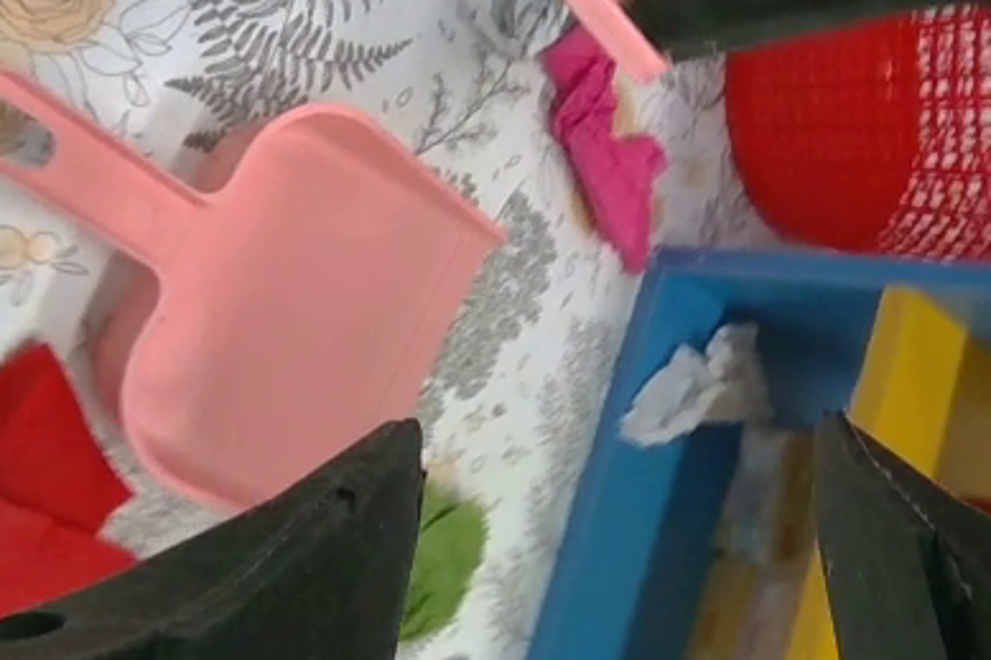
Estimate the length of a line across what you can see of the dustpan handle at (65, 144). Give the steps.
Physical size ≈ 2.5 cm
Opposite edges: (37, 195), (83, 115)
Size in the image = √((83 - 37)² + (195 - 115)²) = 92 px
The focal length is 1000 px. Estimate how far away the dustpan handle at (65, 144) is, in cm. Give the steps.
Distance = focal length × physical size / size in the image = 1000 × 2.5 / 92 = 27.2 cm
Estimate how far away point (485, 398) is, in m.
0.429
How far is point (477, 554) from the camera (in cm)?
41.6
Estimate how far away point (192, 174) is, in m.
0.330
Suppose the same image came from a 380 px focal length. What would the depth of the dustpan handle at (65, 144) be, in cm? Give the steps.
Distance = focal length × physical size / size in the image = 380 × 2.5 / 92 = 10.3 cm
